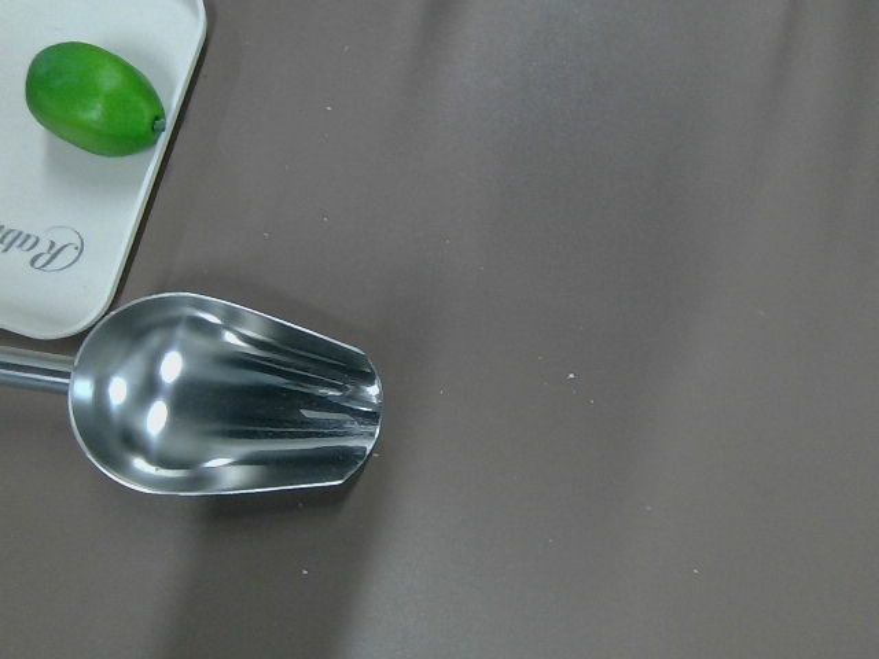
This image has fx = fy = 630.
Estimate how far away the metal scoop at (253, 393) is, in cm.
30.3
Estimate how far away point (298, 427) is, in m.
0.336
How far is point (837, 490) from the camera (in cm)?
33.8
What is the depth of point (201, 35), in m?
0.356
